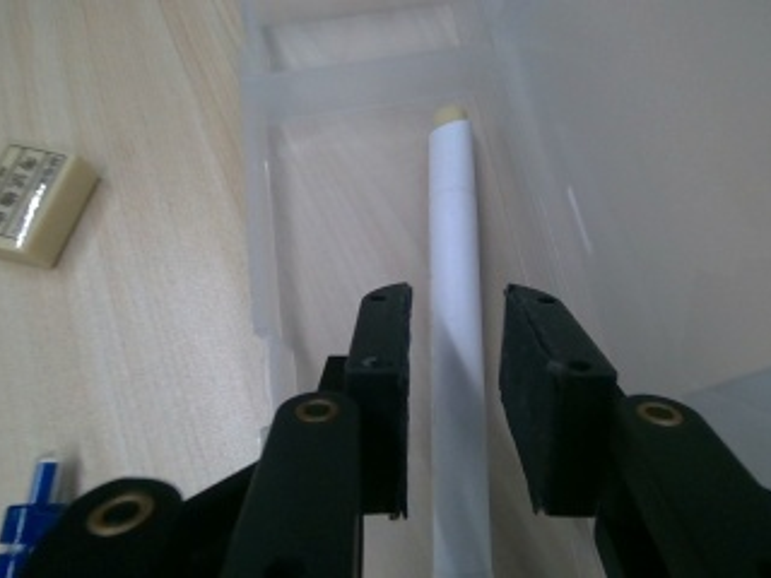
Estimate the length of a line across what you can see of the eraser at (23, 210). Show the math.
Actual size ≈ 3.2 cm
Endpoints: (0, 256), (53, 151)
Apparent size = √((53 - 0)² + (256 - 151)²) = 118 px
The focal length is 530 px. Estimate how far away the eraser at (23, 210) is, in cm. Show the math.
Depth = focal length × actual size / apparent size = 530 × 3.2 / 118 = 14.4 cm
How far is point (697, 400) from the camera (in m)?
0.131
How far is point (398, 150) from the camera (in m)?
0.159
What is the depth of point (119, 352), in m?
0.138
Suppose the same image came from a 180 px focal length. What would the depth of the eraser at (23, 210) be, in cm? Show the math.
Depth = focal length × actual size / apparent size = 180 × 3.2 / 118 = 4.9 cm
